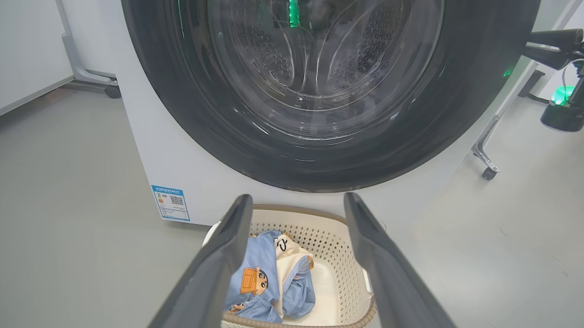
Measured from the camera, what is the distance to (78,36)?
926 mm

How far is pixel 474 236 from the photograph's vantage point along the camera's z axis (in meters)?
0.707

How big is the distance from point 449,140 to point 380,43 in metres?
0.172

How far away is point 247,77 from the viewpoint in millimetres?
373

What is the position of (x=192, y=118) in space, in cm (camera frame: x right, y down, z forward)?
(-15.1, -6.8, 36.0)

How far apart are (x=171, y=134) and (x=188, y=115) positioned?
0.079 m

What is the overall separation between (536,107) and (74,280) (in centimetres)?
356.8

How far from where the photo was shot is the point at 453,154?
404mm

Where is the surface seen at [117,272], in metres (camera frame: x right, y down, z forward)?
(-0.360, 0.224, 0.464)

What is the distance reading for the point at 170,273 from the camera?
479 millimetres

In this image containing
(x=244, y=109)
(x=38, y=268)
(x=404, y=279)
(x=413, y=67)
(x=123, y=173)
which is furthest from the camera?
(x=123, y=173)

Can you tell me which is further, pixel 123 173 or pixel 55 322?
pixel 123 173

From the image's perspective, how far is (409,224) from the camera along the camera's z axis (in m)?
0.515

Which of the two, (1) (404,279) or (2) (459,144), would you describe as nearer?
(1) (404,279)

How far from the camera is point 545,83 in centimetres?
236.2

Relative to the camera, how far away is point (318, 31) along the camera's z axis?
1.135 ft

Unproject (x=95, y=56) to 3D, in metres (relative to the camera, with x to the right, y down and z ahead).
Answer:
(-0.823, -0.453, 0.972)

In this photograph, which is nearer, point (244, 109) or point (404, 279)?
point (404, 279)

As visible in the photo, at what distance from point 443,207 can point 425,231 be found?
0.171 meters

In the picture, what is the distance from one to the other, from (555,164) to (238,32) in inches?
72.59

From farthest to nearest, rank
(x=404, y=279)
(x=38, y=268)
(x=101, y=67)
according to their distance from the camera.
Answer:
(x=101, y=67), (x=38, y=268), (x=404, y=279)

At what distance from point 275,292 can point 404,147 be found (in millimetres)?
320

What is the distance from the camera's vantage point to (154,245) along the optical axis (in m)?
0.525
